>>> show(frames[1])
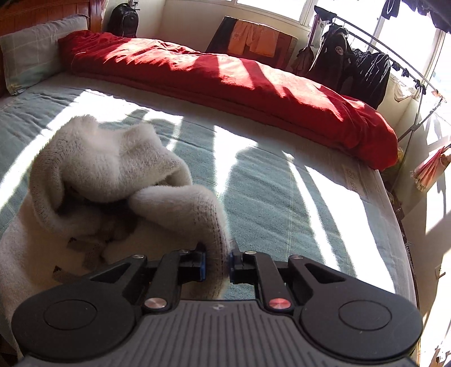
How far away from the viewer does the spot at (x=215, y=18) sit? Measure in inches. Depth: 66.7 inches.
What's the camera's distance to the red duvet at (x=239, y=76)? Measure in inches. Roughly 27.7 inches.
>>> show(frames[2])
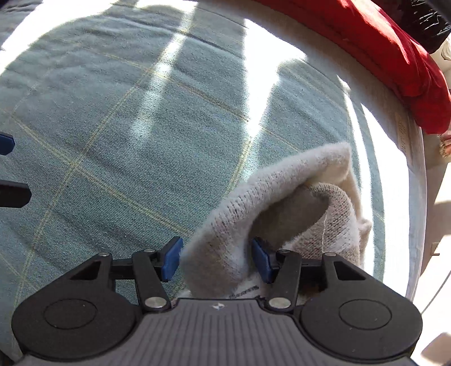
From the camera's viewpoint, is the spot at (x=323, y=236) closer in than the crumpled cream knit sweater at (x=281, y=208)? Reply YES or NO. YES
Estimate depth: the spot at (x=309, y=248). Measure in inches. About 4.4 inches from the camera.
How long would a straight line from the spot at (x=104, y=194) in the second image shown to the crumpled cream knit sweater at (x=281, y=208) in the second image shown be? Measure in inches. About 6.5 inches, straight-line.
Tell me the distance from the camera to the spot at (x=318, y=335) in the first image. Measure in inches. Approximately 1.6 inches.
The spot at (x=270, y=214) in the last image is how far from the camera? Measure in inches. It's roughly 5.4 inches from the lens.
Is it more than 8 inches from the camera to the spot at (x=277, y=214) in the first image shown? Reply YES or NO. YES
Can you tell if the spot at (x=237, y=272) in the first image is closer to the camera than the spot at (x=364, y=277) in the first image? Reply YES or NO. YES
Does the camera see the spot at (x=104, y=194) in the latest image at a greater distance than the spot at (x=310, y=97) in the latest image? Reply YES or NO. NO
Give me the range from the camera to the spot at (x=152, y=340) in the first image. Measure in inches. The spot at (x=152, y=340) in the first image sits about 1.6 inches away.
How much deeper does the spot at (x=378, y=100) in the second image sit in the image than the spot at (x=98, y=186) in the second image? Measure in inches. The spot at (x=378, y=100) in the second image is 7.3 inches farther back.
